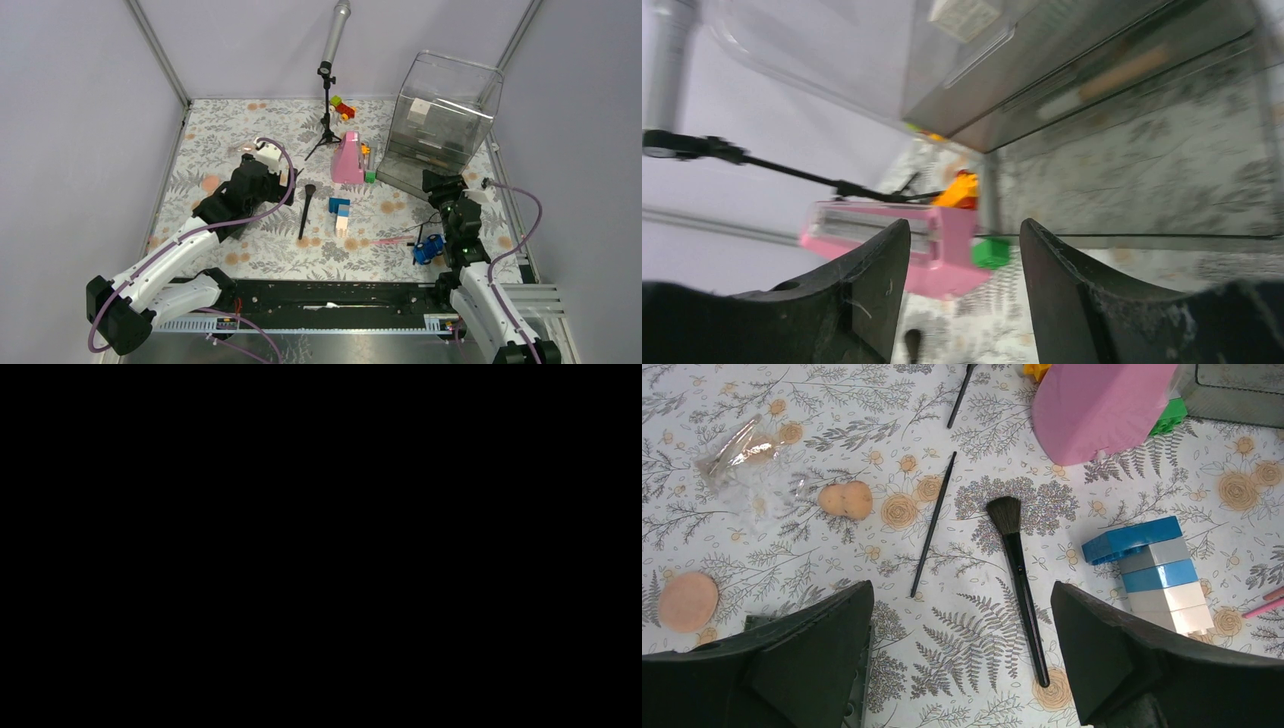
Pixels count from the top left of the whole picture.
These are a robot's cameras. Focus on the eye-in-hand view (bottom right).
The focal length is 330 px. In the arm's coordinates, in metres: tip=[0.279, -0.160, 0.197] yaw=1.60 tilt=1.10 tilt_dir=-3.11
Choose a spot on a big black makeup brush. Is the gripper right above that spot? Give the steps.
Big black makeup brush: pixel (1018, 569)
Spot straight below the gripper: (963, 609)
Offset right in the picture ≈ 0.054 m
Offset up in the picture ≈ 0.039 m
Picture right, in the arm's axes = (cos(yaw), sin(yaw)) = (cos(1.60), sin(1.60)) = (-0.029, 1.000)
Picture up, in the arm's axes = (-sin(yaw), cos(yaw)) = (-1.000, -0.029)
Move = offset right · picture right + offset up · picture up = 0.054 · (-0.029, 1.000) + 0.039 · (-1.000, -0.029) = (-0.041, 0.053) m
Target = tip + move = (0.279, -0.160) + (-0.041, 0.053) = (0.238, -0.107) m
Distance to move = √((-0.041)² + 0.053²) = 0.067 m
Lined up (within 0.02 m)? 0.067 ≥ 0.02, so no
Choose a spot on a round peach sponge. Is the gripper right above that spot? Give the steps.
Round peach sponge: pixel (688, 601)
Spot straight below the gripper: (963, 609)
Offset right in the picture ≈ -0.284 m
Offset up in the picture ≈ 0.006 m
Picture right, in the arm's axes = (cos(yaw), sin(yaw)) = (cos(1.60), sin(1.60)) = (-0.029, 1.000)
Picture up, in the arm's axes = (-sin(yaw), cos(yaw)) = (-1.000, -0.029)
Move = offset right · picture right + offset up · picture up = -0.284 · (-0.029, 1.000) + 0.006 · (-1.000, -0.029) = (0.002, -0.284) m
Target = tip + move = (0.279, -0.160) + (0.002, -0.284) = (0.281, -0.444) m
Distance to move = √(0.002² + (-0.284)²) = 0.284 m
Lined up (within 0.02 m)? 0.284 ≥ 0.02, so no
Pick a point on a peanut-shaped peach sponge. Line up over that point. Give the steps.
Peanut-shaped peach sponge: pixel (846, 499)
Spot straight below the gripper: (963, 609)
Offset right in the picture ≈ -0.115 m
Offset up in the picture ≈ 0.103 m
Picture right, in the arm's axes = (cos(yaw), sin(yaw)) = (cos(1.60), sin(1.60)) = (-0.029, 1.000)
Picture up, in the arm's axes = (-sin(yaw), cos(yaw)) = (-1.000, -0.029)
Move = offset right · picture right + offset up · picture up = -0.115 · (-0.029, 1.000) + 0.103 · (-1.000, -0.029) = (-0.100, -0.118) m
Target = tip + move = (0.279, -0.160) + (-0.100, -0.118) = (0.179, -0.278) m
Distance to move = √((-0.100)² + (-0.118)²) = 0.155 m
Lined up already (within 0.02 m)? 0.155 ≥ 0.02, so no
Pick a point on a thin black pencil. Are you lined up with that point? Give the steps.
Thin black pencil: pixel (932, 524)
Spot straight below the gripper: (963, 609)
Offset right in the picture ≈ -0.032 m
Offset up in the picture ≈ 0.088 m
Picture right, in the arm's axes = (cos(yaw), sin(yaw)) = (cos(1.60), sin(1.60)) = (-0.029, 1.000)
Picture up, in the arm's axes = (-sin(yaw), cos(yaw)) = (-1.000, -0.029)
Move = offset right · picture right + offset up · picture up = -0.032 · (-0.029, 1.000) + 0.088 · (-1.000, -0.029) = (-0.087, -0.035) m
Target = tip + move = (0.279, -0.160) + (-0.087, -0.035) = (0.192, -0.195) m
Distance to move = √((-0.087)² + (-0.035)²) = 0.094 m
Lined up (within 0.02 m)? 0.094 ≥ 0.02, so no
